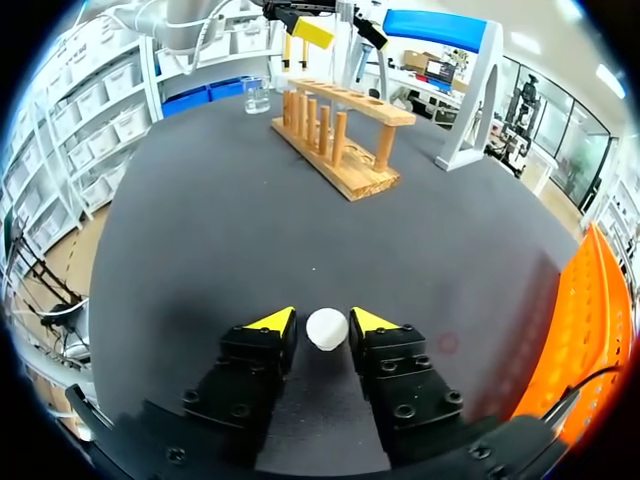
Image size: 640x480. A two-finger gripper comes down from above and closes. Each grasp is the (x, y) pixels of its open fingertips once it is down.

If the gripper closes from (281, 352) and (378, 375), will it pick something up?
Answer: No

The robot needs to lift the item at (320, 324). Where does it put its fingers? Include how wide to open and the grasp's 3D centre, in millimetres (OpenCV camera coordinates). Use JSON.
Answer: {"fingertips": [[290, 329], [361, 340]], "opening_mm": 44, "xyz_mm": [1, 61, 115]}

